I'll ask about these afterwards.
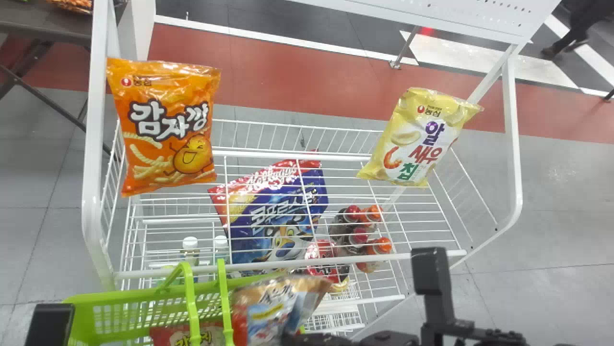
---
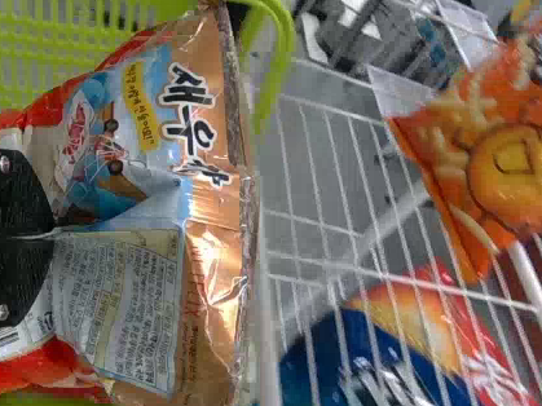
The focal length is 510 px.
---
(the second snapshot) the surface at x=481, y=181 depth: 395 mm
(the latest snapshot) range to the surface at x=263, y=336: 285 mm
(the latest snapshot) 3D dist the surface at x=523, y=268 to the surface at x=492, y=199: 83 mm
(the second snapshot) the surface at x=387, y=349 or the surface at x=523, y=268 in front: the surface at x=387, y=349
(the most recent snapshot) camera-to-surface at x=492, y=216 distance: 392 mm
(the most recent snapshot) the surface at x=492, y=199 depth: 391 mm
